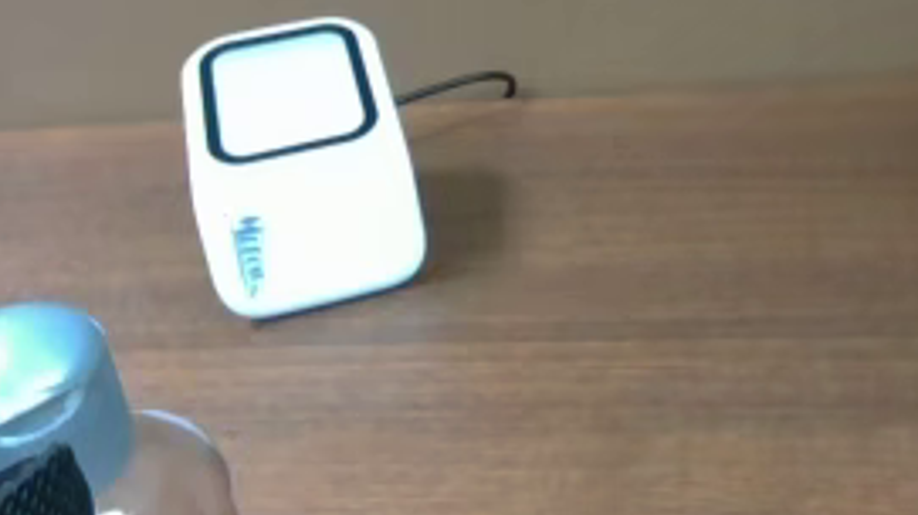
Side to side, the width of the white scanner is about 9 centimeters.
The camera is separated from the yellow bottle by 17 centimeters.
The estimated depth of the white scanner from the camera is 45 centimeters.
